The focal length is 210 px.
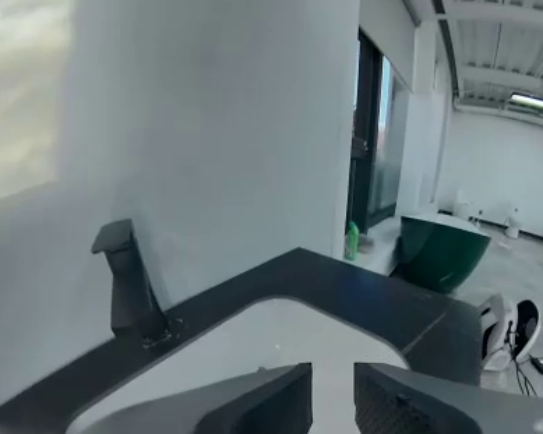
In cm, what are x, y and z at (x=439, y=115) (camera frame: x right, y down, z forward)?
(186.4, -135.5, 198.4)

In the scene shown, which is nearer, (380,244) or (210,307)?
(210,307)

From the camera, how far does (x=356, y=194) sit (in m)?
1.42

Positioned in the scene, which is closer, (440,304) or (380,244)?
(440,304)

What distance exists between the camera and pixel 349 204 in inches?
56.54

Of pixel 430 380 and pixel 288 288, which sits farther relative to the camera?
pixel 288 288

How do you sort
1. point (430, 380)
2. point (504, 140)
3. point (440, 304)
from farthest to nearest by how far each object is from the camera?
point (504, 140) → point (440, 304) → point (430, 380)

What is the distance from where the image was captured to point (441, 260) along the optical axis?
1.13 meters

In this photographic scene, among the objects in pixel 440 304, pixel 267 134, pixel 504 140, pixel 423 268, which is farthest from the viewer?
pixel 504 140

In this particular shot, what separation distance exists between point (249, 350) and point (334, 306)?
168mm

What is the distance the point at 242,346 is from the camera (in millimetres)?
318

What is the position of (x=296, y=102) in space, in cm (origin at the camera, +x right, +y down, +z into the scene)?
(4.8, -27.8, 50.4)

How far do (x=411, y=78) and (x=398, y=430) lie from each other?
7.394ft

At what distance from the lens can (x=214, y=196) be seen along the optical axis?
16.03 inches

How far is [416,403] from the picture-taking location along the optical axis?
4.2 cm

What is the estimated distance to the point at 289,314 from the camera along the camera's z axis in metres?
0.35

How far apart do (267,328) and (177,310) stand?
16.5 cm

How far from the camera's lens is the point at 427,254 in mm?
1201

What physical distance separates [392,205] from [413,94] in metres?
1.10

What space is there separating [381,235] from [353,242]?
572 mm

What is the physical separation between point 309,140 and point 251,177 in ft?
0.68

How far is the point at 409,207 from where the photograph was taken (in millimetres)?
1820

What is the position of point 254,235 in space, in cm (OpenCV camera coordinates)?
(-3.8, 4.0, 48.8)
